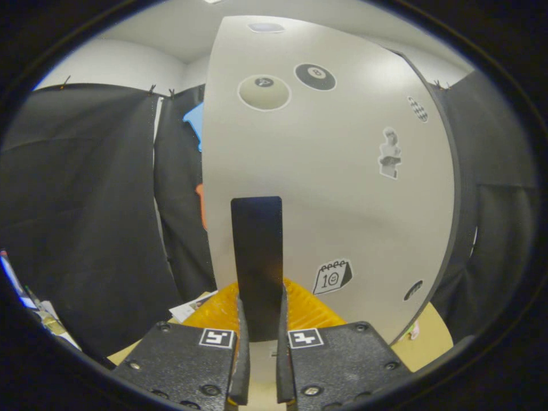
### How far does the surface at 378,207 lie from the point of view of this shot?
Its depth is about 7.3 inches.

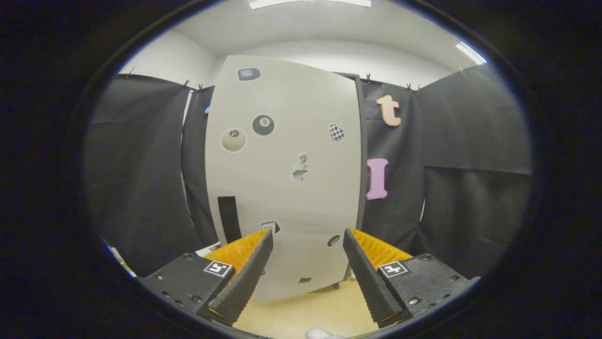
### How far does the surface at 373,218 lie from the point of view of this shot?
Its depth is about 36.8 inches.

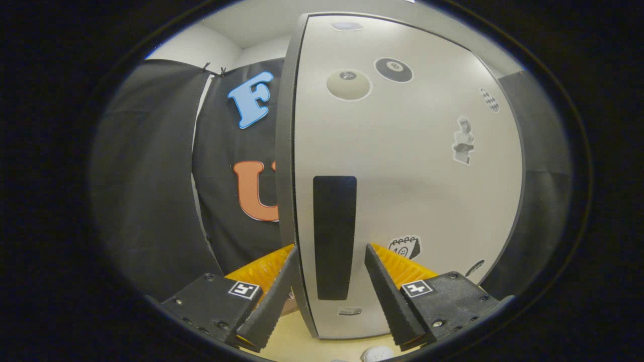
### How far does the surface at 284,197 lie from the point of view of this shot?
Its depth is about 6.0 inches.

